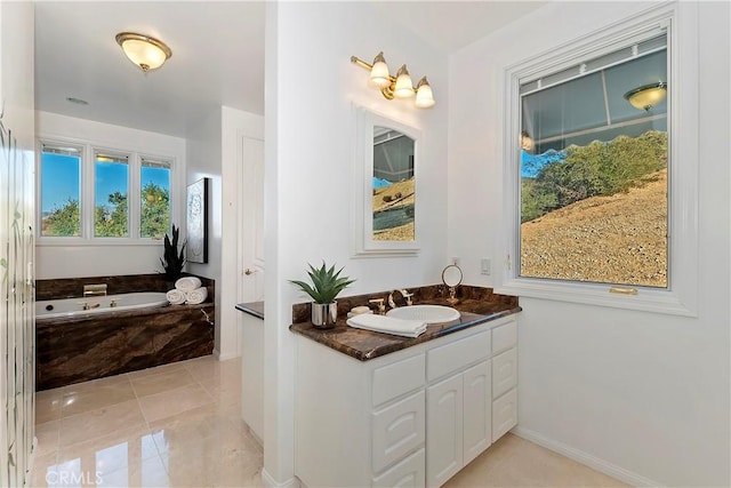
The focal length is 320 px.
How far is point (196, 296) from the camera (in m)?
3.633
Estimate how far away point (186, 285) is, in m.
3.716
